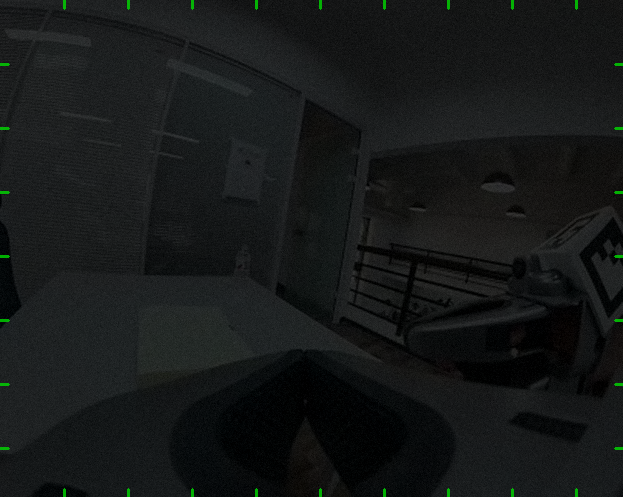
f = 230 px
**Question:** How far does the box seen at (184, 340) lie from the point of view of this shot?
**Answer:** approx. 1.5 feet

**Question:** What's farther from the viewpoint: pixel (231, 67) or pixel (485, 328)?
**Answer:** pixel (231, 67)

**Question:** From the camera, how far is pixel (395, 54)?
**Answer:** approx. 7.7 feet

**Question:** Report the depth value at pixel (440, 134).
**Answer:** approx. 6.6 feet

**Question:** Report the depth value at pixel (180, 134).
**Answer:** approx. 4.5 feet

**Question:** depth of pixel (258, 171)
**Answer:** approx. 5.8 feet

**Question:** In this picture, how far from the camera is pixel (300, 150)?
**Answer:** approx. 7.0 feet

